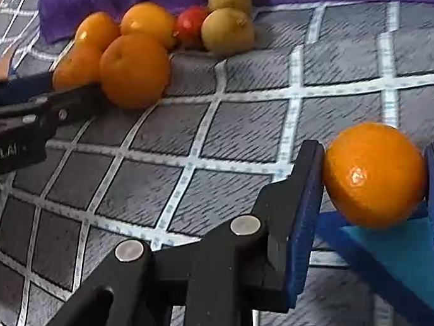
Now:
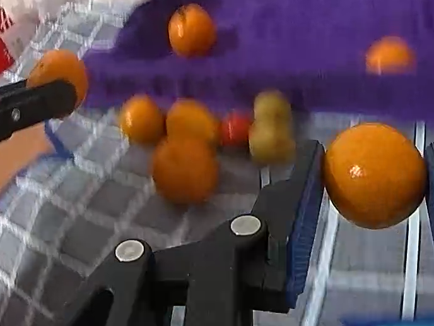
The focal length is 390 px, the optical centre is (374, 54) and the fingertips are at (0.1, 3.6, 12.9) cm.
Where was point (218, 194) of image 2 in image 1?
[174, 97]
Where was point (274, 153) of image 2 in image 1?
[229, 39]
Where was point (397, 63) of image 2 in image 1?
out of view
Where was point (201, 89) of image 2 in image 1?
out of view
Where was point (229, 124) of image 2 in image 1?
[184, 17]
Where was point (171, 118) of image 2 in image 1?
[125, 23]
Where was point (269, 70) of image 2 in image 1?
out of view
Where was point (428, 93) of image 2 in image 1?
out of view
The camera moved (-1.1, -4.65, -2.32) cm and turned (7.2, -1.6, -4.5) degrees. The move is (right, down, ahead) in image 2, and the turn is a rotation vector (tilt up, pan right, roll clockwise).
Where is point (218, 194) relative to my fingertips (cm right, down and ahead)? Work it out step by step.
Same point in image 1: (174, 97)
Lens distortion: too large to triangulate
Depth: about 20.7 cm
Right of the camera: about -9.2 cm
Down from the camera: about 8.3 cm
From the fingertips = (right, down, depth) - fingertips = (-9.2, 8.3, 20.7) - (0.1, 3.6, 12.9) = (-9.3, 4.7, 7.8) cm
Between the fingers? no
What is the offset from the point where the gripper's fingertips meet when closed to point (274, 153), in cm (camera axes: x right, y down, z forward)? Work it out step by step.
Same point in image 1: (229, 39)
Lens distortion: too large to triangulate
Depth: about 21.4 cm
Right of the camera: about -5.8 cm
Down from the camera: about 5.7 cm
From the fingertips = (right, down, depth) - fingertips = (-5.8, 5.7, 21.4) - (0.1, 3.6, 12.9) = (-5.9, 2.1, 8.5) cm
Between the fingers? no
